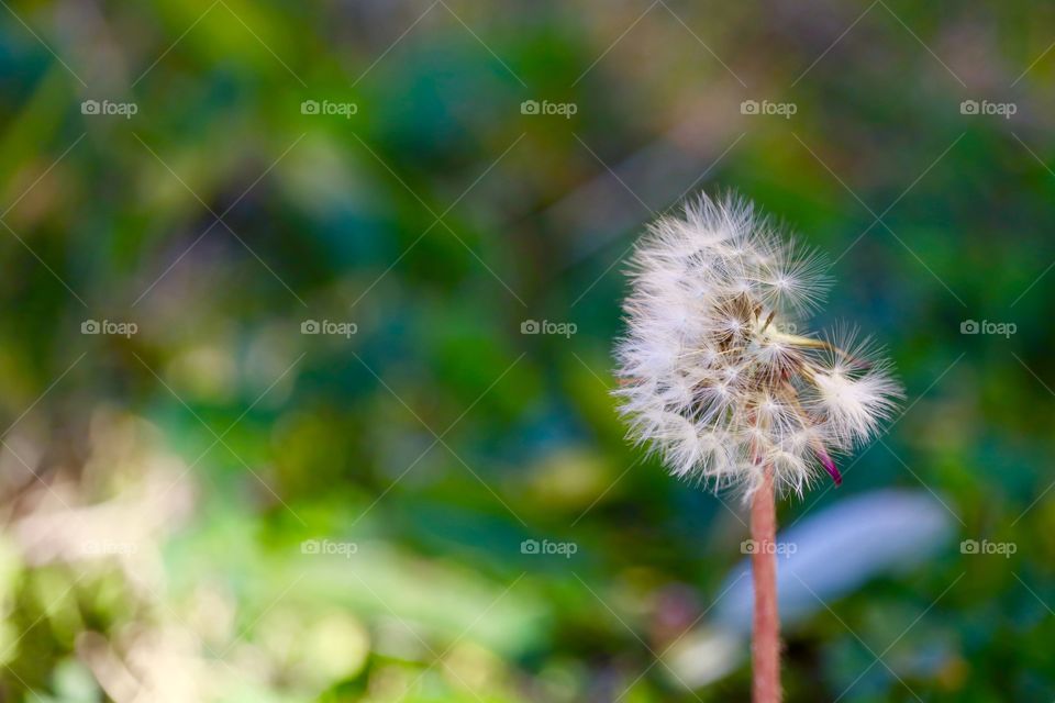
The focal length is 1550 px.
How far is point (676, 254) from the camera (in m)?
0.219
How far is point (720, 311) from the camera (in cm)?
19.6
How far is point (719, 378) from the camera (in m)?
0.190
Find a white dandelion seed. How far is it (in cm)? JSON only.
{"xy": [741, 354], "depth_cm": 19.0}
